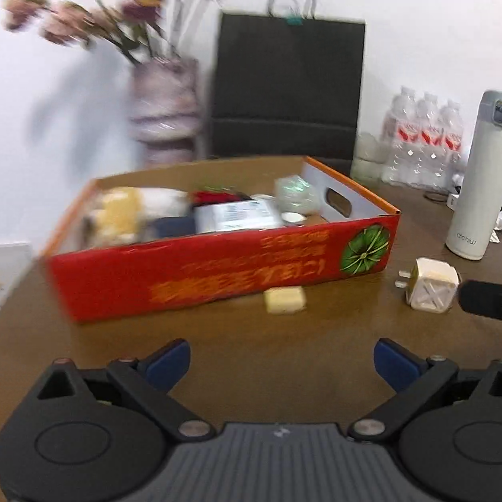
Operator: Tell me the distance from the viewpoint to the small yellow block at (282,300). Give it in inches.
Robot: 10.0
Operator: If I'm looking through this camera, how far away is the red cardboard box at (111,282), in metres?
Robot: 0.206
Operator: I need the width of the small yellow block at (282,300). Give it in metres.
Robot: 0.023
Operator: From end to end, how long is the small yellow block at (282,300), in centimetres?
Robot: 3.4
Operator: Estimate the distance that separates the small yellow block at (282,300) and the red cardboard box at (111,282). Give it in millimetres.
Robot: 143
